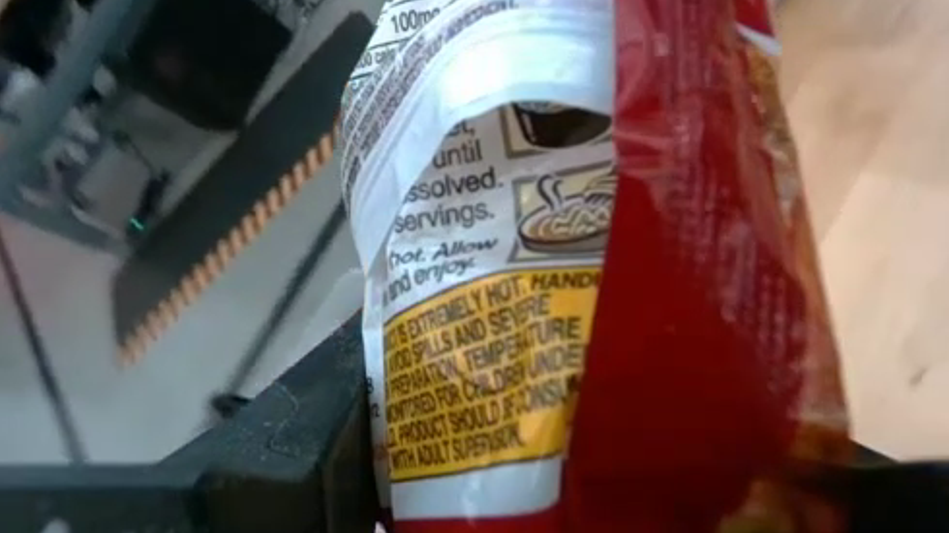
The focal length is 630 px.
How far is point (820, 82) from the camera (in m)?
0.329
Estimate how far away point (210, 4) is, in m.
2.159
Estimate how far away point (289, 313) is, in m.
1.794
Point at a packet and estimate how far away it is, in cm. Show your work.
Location: (570, 177)
Edges: (360, 251), (800, 199)
Apparent size = sqrt((800 - 360)^2 + (251 - 199)^2) = 443 px
Actual size: about 5.1 cm
Depth = focal length * actual size / apparent size = 630 * 5.1 / 443 = 7.3 cm
